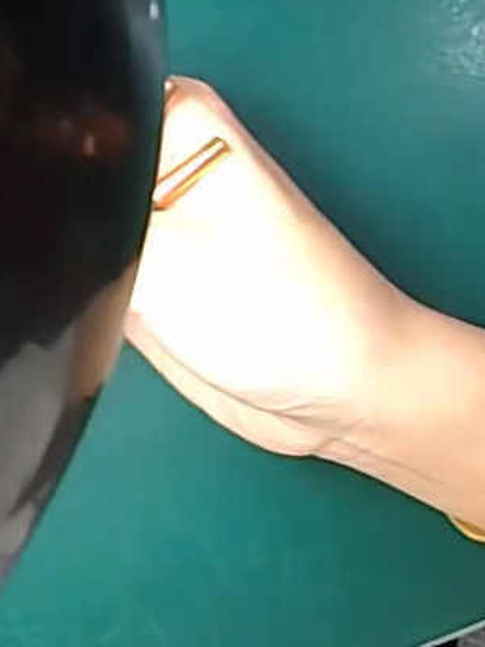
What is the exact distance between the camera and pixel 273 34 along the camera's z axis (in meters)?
0.278

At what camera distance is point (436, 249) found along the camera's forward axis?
0.293 metres

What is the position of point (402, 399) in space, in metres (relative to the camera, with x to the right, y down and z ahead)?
(0.034, 0.016, 0.211)

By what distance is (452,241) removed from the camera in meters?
0.294

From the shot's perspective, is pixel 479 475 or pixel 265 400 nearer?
pixel 265 400

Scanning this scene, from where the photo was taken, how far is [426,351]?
0.211 m

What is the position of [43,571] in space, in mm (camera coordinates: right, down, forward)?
(-55, 68, 275)

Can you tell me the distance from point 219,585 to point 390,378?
0.104 metres

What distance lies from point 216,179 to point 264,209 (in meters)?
0.012

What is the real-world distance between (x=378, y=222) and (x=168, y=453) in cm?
9.1

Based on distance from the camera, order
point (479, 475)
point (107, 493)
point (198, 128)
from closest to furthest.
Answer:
point (198, 128) → point (479, 475) → point (107, 493)

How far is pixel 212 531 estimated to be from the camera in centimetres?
28.1

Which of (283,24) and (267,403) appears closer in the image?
(267,403)

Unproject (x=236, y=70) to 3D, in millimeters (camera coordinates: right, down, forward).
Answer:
(-1, -73, 277)

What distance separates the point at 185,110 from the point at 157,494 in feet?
0.401

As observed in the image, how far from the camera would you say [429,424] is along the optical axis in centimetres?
21.8

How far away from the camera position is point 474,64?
0.287 m

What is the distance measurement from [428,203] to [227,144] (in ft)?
0.365

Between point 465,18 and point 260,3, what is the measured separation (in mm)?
61

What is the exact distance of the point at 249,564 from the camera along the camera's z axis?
11.19 inches

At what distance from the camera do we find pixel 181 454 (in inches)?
10.93

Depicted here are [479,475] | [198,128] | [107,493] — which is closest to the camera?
[198,128]

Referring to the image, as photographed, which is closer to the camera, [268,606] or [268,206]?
[268,206]
